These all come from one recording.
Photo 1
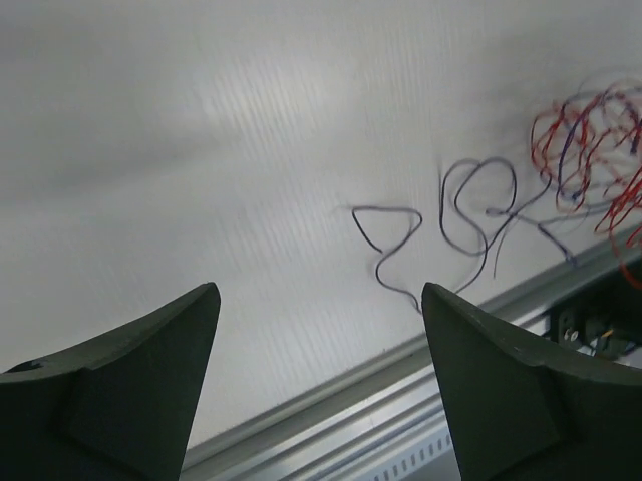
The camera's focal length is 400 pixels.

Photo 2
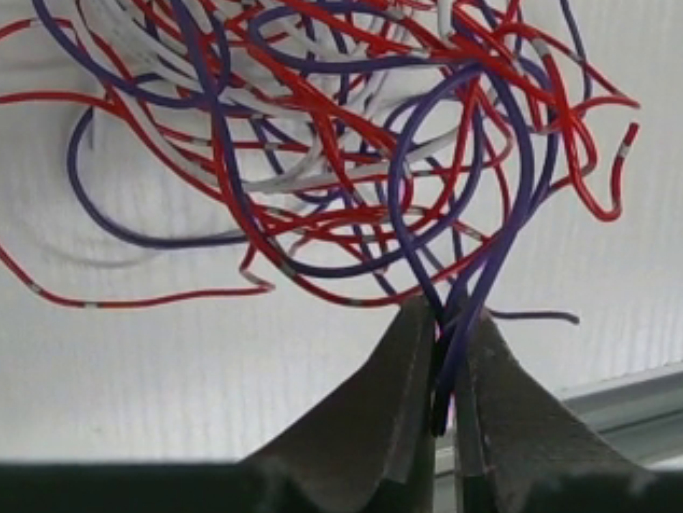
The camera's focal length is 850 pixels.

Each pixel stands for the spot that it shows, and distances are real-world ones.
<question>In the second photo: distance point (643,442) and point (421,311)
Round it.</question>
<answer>20 centimeters</answer>
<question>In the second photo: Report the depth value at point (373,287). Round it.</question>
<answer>23 centimeters</answer>
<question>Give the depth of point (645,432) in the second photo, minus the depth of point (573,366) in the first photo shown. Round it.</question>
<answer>23 centimeters</answer>
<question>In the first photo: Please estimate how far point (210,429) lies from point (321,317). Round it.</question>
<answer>13 centimeters</answer>
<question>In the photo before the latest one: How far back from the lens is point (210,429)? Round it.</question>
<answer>31 centimeters</answer>
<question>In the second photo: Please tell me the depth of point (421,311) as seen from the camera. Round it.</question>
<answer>13 centimeters</answer>
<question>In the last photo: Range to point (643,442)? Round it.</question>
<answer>30 centimeters</answer>
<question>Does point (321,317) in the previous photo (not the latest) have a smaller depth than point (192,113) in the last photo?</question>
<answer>nope</answer>
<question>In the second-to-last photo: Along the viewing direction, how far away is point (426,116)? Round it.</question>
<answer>29 centimeters</answer>
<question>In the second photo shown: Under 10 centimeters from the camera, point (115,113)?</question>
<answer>nope</answer>
